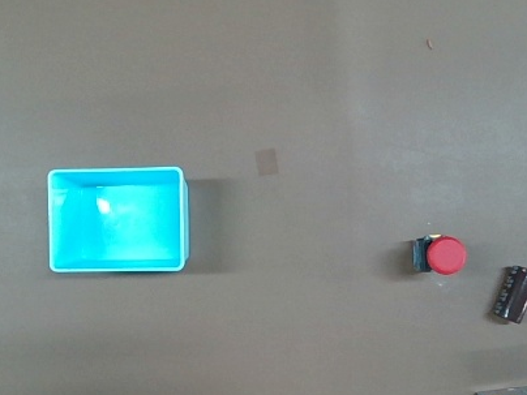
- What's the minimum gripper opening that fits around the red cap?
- 3.9 centimeters.
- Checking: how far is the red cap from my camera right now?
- 50.5 centimeters.
